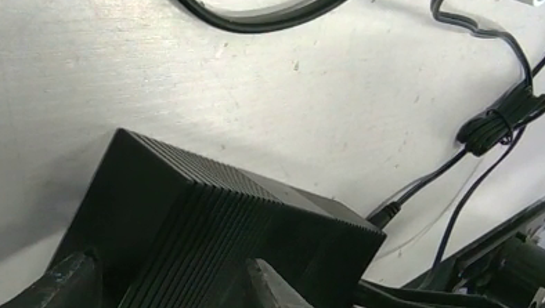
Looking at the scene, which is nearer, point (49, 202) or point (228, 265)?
point (49, 202)

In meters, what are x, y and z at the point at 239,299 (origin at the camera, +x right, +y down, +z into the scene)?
(-0.010, 0.045, 0.183)

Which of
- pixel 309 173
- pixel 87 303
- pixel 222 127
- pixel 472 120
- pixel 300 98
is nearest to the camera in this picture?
pixel 87 303

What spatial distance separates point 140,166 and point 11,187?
0.104ft

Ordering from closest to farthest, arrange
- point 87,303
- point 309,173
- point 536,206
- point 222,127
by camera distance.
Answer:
point 87,303, point 222,127, point 309,173, point 536,206

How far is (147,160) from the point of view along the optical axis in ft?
0.485

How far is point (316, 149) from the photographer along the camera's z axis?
23.7cm

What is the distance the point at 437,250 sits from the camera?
0.428 metres

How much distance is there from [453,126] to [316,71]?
0.145 m

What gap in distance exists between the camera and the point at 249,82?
0.186 meters

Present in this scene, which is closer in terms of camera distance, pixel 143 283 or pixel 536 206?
pixel 143 283

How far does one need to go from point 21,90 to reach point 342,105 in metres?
0.135

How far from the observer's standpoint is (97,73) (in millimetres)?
141

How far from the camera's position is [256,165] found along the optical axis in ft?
0.691

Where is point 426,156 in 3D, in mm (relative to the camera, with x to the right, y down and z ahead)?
(79, 2, 326)

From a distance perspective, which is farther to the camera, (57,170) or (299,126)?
(299,126)

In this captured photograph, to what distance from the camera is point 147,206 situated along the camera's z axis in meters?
0.145

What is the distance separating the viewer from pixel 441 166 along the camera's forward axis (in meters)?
0.348

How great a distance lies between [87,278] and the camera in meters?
0.128

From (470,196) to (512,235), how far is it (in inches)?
5.94

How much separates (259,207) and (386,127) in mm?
120

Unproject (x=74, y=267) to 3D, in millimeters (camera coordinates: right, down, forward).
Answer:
(-44, 25, 126)

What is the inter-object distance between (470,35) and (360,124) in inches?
3.16
